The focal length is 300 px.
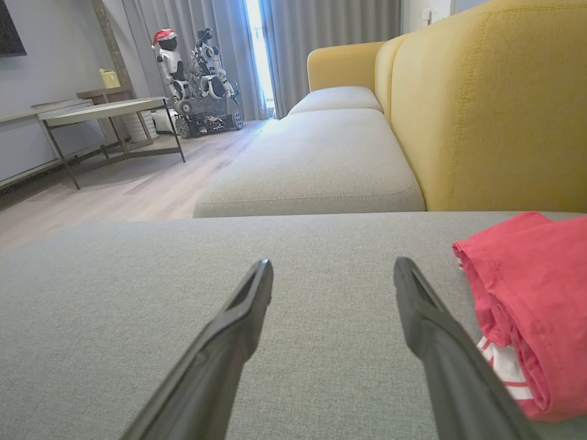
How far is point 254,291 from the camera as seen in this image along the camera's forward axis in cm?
9.2

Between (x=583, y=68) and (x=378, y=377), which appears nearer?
(x=378, y=377)

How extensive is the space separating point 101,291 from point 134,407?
0.636 feet

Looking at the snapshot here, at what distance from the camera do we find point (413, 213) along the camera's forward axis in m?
0.480

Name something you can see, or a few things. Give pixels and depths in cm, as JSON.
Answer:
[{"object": "table", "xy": [109, 110], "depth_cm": 213.9}]

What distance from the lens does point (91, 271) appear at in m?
0.444

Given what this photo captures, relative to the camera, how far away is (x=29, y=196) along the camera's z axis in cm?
224.3

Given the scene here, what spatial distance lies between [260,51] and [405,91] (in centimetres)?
306.1

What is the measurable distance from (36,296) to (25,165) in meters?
2.337

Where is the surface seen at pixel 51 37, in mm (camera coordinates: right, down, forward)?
(-1932, -1461, 2651)

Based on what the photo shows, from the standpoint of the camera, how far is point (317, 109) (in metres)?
1.802

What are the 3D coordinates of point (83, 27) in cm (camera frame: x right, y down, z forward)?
(-186.3, -171.1, 294.5)

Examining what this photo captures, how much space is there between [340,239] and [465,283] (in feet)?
0.560

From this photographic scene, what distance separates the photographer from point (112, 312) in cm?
35.3

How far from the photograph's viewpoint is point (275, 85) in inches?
147.68

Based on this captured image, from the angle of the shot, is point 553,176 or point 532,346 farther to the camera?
point 553,176

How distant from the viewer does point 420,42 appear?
2.919ft
